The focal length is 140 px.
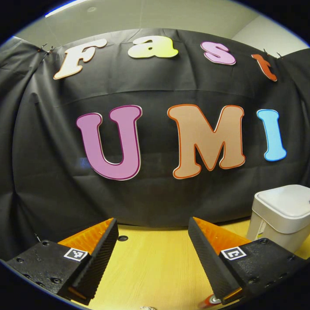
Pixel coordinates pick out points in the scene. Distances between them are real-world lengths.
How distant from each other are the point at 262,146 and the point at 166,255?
0.61 metres

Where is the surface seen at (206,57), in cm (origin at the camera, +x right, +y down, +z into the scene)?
(27.3, -58.6, 52.6)

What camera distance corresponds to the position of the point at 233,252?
0.06 metres

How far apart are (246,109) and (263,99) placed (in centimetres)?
17.6

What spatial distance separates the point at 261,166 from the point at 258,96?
392mm

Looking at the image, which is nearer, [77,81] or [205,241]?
[205,241]

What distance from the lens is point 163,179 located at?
51.4 cm

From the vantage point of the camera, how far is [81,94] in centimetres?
51.1

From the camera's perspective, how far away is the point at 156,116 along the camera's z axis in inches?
19.35

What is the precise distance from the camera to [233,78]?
49.8 cm

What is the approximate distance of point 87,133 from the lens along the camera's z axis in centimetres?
49.3

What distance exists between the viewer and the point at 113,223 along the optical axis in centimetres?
12.7

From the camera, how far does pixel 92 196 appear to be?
0.54m

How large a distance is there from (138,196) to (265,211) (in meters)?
0.45

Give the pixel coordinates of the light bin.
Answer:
(282, 215)

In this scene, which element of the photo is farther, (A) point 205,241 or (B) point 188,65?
(B) point 188,65

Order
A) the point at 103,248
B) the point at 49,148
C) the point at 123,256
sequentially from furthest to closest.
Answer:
1. the point at 49,148
2. the point at 123,256
3. the point at 103,248

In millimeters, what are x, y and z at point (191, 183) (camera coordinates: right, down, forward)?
(142, 124, 513)
